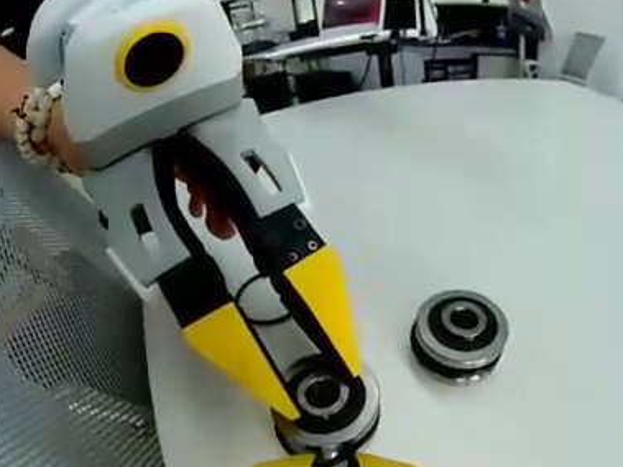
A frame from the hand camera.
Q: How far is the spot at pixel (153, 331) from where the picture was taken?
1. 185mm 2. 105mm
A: 1
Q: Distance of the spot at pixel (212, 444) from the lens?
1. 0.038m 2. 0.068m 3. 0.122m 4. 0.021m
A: 3
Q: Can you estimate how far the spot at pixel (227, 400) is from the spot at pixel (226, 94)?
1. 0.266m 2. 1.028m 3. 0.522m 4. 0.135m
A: 4
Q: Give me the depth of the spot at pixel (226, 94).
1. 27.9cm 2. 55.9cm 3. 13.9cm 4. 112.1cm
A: 3
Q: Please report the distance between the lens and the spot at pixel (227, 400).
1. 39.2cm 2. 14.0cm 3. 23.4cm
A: 2
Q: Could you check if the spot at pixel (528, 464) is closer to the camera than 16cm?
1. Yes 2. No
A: 1
